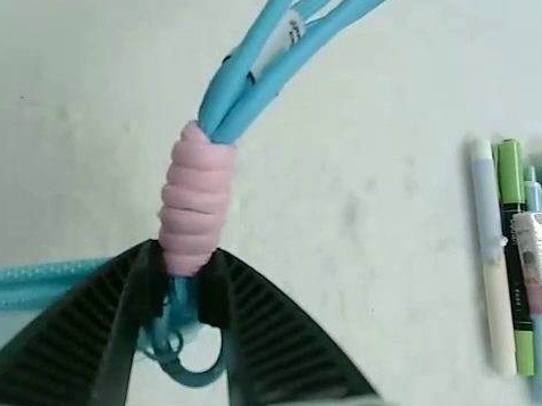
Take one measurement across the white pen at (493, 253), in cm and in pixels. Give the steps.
Actual span ≈ 14.1 cm
Edges: (480, 140), (507, 375)
Span in pixels = √((507 - 480)² + (375 - 140)²) = 237 px
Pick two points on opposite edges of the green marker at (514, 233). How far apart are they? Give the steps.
Actual span ≈ 13.9 cm
Edges: (508, 140), (525, 376)
Span in pixels = √((525 - 508)² + (376 - 140)²) = 237 px
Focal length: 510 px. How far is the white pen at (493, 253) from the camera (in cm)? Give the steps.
Depth = focal length × actual span / span in pixels = 510 × 14.1 / 237 = 30.3 cm
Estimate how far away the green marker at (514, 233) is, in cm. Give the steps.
Depth = focal length × actual span / span in pixels = 510 × 13.9 / 237 = 29.9 cm
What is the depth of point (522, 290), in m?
0.302
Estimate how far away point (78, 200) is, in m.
0.324
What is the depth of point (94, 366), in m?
0.092
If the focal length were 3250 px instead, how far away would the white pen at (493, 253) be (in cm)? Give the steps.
Depth = focal length × actual span / span in pixels = 3250 × 14.1 / 237 = 193.4 cm
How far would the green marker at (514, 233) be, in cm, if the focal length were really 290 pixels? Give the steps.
Depth = focal length × actual span / span in pixels = 290 × 13.9 / 237 = 17.0 cm
